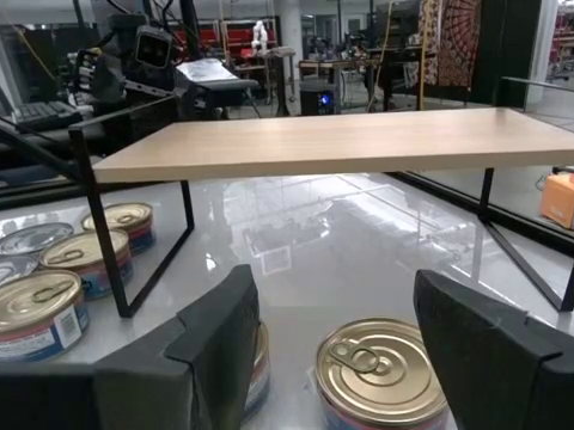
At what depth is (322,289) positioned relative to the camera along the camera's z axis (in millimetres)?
397

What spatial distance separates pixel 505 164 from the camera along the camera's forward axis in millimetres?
274

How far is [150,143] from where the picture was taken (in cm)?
38.3

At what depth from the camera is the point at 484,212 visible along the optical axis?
1.669 feet

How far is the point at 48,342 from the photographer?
0.309 meters

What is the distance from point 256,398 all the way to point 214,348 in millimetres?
223

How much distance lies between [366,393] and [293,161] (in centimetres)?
16.6

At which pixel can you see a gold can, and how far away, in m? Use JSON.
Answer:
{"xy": [382, 370], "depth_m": 0.236}

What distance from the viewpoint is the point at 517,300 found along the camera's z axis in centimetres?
34.8

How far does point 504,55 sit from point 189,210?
570.0 cm

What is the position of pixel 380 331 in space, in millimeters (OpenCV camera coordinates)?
(65, 81, 265)

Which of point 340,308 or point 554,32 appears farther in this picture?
point 554,32

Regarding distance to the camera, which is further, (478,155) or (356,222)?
(356,222)

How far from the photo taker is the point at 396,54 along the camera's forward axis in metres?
3.995

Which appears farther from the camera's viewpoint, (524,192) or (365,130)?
(524,192)

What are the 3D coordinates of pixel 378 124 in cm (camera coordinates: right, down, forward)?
(9.5, -9.4, 40.0)

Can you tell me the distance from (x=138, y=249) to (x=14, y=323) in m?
0.201

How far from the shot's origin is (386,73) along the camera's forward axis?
424.4 cm
